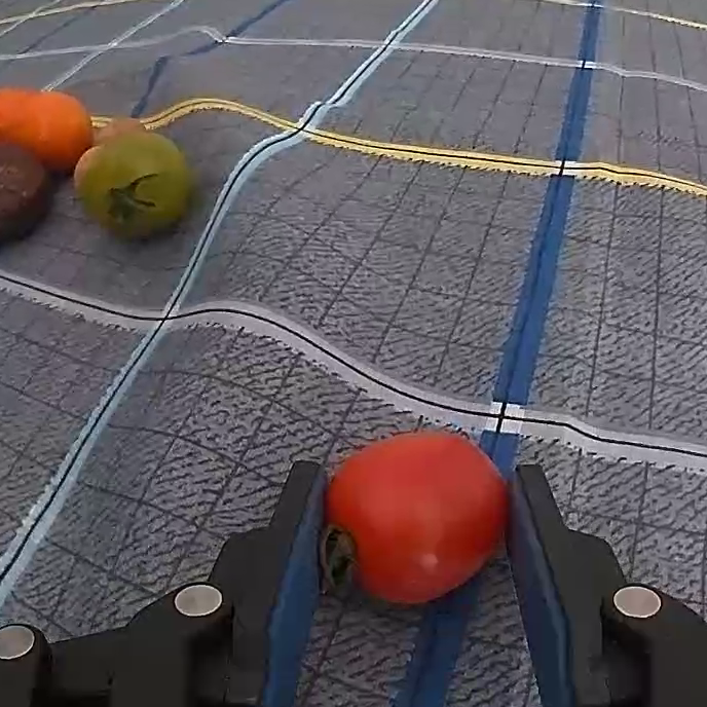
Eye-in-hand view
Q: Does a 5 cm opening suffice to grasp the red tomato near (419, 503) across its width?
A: yes
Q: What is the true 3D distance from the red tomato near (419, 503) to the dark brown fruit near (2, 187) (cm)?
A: 20.5 cm
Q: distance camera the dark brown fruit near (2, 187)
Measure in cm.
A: 20.4 cm
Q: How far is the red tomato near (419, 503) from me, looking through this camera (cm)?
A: 10.4 cm
